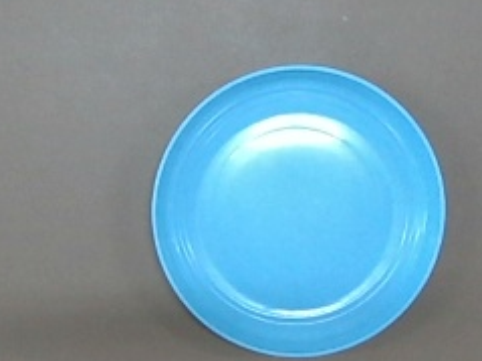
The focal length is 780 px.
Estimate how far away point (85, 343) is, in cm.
55.9
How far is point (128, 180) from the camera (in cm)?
54.9
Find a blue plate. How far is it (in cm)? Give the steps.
Position in the image: (299, 194)
Opposite edges: (152, 211), (444, 211)
Apparent size = 444 - 152 = 292 px
Actual size ≈ 19.8 cm
Distance = focal length × actual size / apparent size = 780 × 19.8 / 292 = 52.9 cm
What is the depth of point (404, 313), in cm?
56.0
